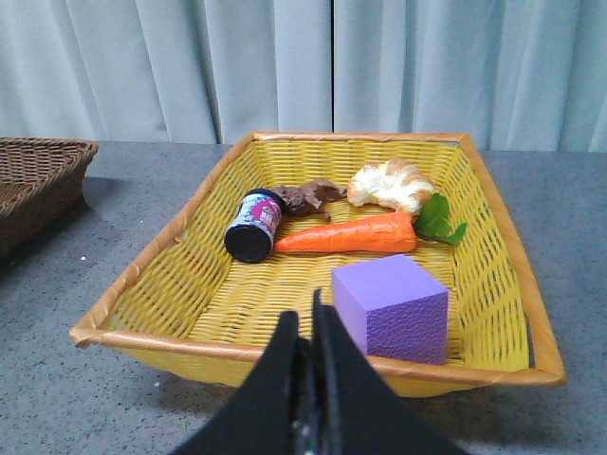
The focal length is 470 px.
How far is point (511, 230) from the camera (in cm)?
37.2
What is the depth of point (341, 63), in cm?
67.2
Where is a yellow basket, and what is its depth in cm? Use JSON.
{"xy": [191, 310], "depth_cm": 38.6}
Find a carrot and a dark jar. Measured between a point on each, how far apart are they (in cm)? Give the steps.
Carrot: pixel (389, 232), depth ≈ 45.2 cm
Dark jar: pixel (249, 234), depth ≈ 44.4 cm
Difference across the image ≈ 13.4 cm
Depth difference = 45.2 - 44.4 = 0.8 cm
Straight-line distance = √(difference across the image² + depth difference²) = √(13.4² + 0.8²) = 13.4 cm
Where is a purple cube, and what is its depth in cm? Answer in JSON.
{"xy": [391, 303], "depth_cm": 29.3}
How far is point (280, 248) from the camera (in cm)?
46.7
